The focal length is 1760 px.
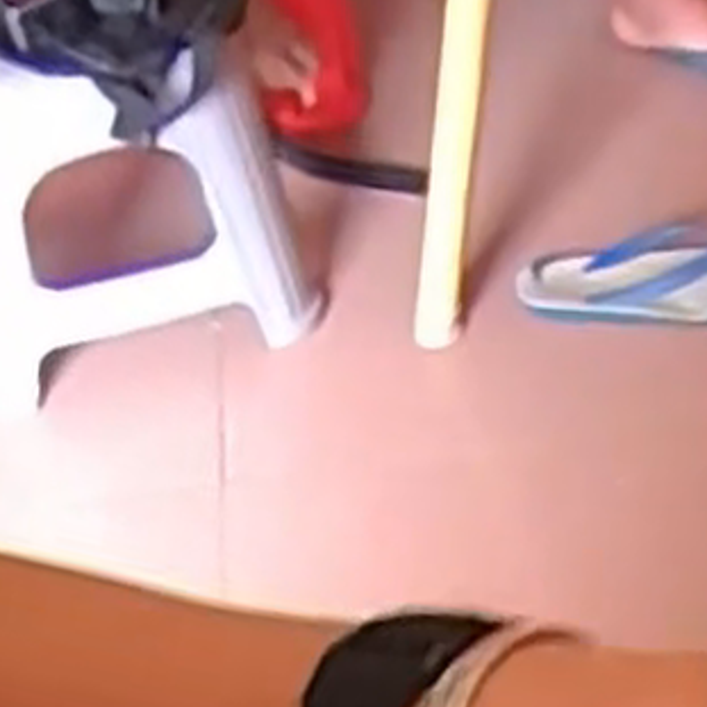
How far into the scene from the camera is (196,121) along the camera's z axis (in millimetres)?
1431

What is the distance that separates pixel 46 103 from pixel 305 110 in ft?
1.583

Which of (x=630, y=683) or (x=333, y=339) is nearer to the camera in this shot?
(x=630, y=683)

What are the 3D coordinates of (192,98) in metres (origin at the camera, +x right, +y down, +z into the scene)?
(-0.126, -0.200, 1.413)

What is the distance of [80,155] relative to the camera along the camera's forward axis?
55.98 inches

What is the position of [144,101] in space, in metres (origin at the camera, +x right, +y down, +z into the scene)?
(-0.159, -0.193, 1.380)

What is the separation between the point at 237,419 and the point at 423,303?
7.59 inches

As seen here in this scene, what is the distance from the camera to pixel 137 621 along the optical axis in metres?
0.371

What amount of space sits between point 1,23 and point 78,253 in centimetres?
21.1

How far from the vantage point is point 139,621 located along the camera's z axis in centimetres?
37.1

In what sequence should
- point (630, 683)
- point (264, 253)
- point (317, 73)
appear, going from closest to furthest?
point (630, 683) → point (264, 253) → point (317, 73)

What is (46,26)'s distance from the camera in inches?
53.18

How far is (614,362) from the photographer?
63.34 inches

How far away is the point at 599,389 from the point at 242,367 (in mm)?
324

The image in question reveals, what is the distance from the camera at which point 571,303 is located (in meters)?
1.639

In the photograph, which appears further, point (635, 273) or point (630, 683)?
point (635, 273)

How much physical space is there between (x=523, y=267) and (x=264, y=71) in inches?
12.24

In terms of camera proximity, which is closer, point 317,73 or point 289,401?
point 289,401

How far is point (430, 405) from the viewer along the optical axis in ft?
5.213

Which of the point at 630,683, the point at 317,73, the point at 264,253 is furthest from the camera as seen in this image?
the point at 317,73

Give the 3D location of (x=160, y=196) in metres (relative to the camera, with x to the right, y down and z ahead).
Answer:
(-0.157, -0.128, 1.470)

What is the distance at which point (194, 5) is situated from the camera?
4.690 feet

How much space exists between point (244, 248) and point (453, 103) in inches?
8.81
